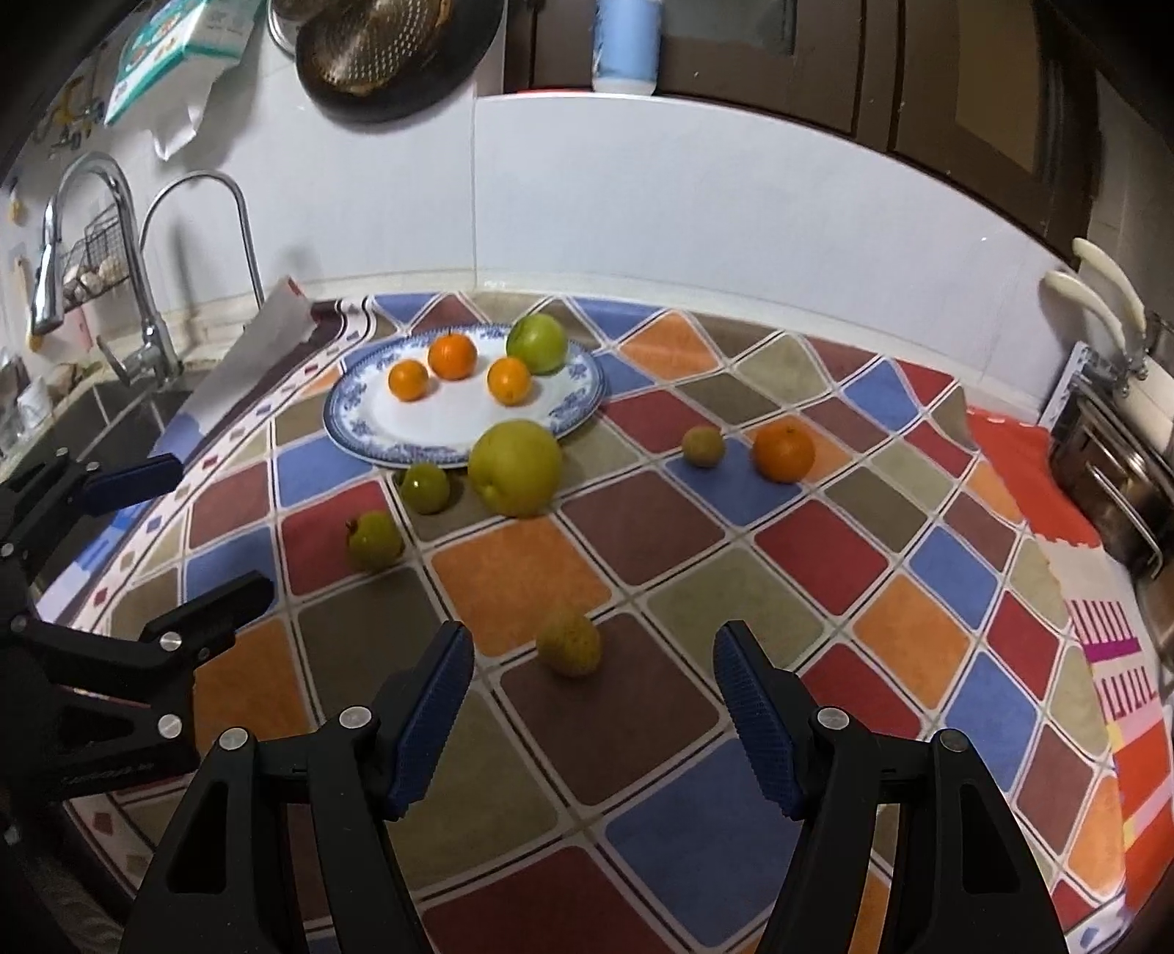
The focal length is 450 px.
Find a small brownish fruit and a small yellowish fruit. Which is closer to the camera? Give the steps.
Small brownish fruit: pixel (703, 446), depth: about 27.4 cm
Small yellowish fruit: pixel (569, 644), depth: about 17.0 cm
Compare the depths: 17.0 < 27.4
Closer to the camera: small yellowish fruit
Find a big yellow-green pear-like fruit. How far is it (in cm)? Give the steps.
Pixel: (516, 468)
Opposite edges: (508, 517), (521, 419)
Size in pixels = sqrt((521 - 508)^2 + (517 - 419)^2) = 99 px
Actual size: about 5.1 cm
Distance from the camera = focal length * actual size / size in pixels = 450 * 5.1 / 99 = 23.2 cm
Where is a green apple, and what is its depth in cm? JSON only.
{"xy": [538, 343], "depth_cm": 33.2}
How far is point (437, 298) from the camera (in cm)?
39.9
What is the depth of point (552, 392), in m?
0.333
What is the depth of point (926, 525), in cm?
25.9
